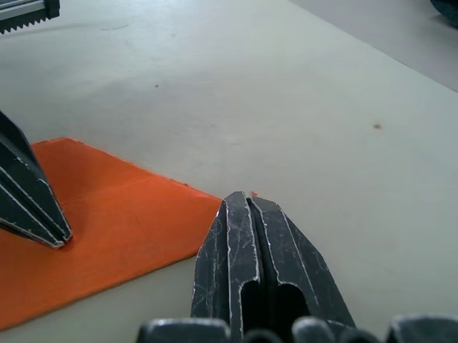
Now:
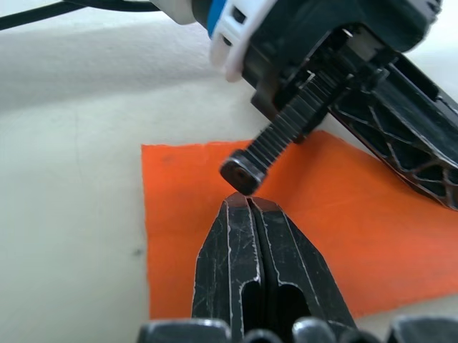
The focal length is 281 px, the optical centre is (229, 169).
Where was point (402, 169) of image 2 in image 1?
moved
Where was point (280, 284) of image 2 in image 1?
on the gripper
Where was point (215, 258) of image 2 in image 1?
on the gripper
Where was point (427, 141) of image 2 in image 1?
moved
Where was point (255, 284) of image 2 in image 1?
on the gripper
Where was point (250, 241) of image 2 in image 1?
on the gripper
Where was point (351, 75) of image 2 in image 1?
moved
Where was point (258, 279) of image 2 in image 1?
on the gripper
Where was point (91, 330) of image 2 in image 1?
out of view
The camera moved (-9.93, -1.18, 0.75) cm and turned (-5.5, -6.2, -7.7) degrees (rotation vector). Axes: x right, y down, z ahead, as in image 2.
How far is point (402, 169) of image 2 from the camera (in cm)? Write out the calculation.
Match in image 1: it moved, so can't triangulate
Estimated depth ≈ 10.2 cm
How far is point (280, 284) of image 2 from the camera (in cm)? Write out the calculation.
Match in image 1: it moves with the camera, so can't triangulate
Estimated depth ≈ 5.7 cm
